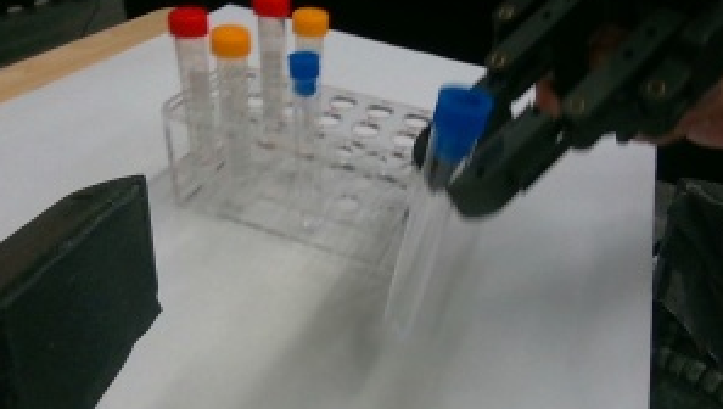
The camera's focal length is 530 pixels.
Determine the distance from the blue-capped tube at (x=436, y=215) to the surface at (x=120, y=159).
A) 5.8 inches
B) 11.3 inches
B) 11.3 inches
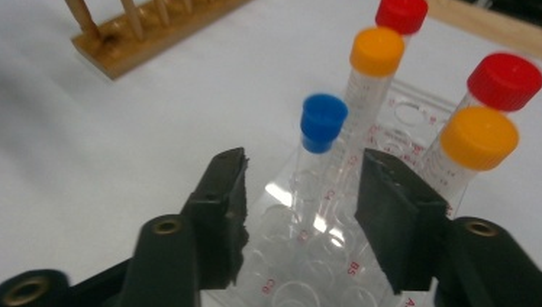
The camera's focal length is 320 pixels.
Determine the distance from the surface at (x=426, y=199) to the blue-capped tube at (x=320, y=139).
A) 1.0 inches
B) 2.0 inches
B) 2.0 inches
